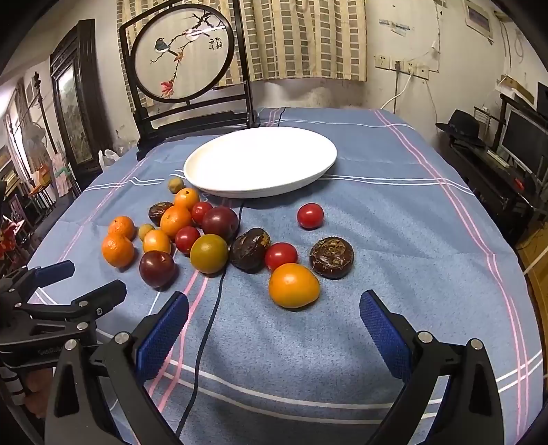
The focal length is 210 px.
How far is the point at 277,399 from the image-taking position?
112 millimetres

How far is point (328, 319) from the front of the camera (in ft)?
0.515

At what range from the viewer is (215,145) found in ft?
1.321

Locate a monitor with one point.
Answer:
[522,139]

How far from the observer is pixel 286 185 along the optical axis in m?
0.253

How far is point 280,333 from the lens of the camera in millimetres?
152

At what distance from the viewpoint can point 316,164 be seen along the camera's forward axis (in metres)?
0.336

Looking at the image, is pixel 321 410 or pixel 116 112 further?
pixel 116 112

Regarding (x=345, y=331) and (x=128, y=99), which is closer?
(x=345, y=331)

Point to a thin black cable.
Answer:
(215, 310)

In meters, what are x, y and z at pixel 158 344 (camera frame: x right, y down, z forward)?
(-0.048, 0.050, 0.068)

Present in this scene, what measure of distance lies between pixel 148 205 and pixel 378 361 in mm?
375

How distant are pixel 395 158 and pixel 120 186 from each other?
0.594 m

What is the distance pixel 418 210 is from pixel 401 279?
0.388 feet

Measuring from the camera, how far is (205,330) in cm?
15.8

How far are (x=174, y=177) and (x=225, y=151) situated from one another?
0.117m

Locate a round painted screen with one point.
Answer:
(181, 53)

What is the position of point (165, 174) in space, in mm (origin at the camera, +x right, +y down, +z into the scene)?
(-226, -102, 396)

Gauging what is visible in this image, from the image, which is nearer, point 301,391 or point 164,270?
point 301,391

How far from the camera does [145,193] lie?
34.8 cm
